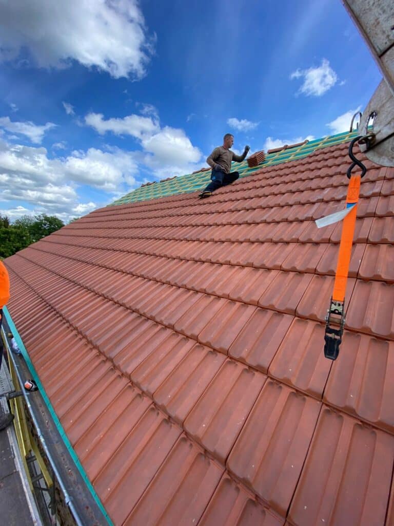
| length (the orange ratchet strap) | 0.57 m |
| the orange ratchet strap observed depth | 0.65 m |
